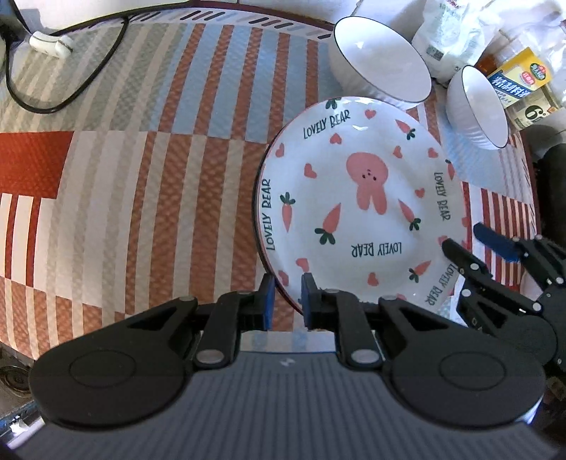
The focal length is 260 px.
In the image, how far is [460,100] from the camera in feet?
0.798

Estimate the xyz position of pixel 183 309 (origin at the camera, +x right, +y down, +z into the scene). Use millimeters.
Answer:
(-36, 31, 84)

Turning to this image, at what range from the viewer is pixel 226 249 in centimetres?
20.9

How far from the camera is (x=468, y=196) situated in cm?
28.4

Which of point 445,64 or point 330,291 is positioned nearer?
point 330,291

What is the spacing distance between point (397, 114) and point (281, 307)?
0.655ft

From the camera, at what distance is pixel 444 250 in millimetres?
205

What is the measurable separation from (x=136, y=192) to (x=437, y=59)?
380mm

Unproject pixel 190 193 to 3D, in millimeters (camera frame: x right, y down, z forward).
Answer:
(-79, -21, 209)

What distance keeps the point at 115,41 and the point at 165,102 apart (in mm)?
134

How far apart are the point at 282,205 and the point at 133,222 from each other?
125mm

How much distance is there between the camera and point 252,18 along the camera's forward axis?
25.2 cm

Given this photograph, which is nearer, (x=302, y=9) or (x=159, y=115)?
(x=159, y=115)

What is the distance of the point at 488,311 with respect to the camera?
0.406 feet

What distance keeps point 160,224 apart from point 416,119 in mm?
306

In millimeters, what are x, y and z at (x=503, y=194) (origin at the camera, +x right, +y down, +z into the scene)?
(346, -38, 313)

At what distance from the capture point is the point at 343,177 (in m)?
0.216

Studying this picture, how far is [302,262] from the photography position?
192 millimetres

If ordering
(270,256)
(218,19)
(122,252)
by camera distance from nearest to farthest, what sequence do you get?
(270,256) < (122,252) < (218,19)

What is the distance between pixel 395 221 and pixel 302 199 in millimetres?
89

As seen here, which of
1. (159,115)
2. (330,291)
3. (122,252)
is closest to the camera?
(330,291)

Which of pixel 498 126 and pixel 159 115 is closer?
pixel 159 115

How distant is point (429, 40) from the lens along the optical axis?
0.244 metres
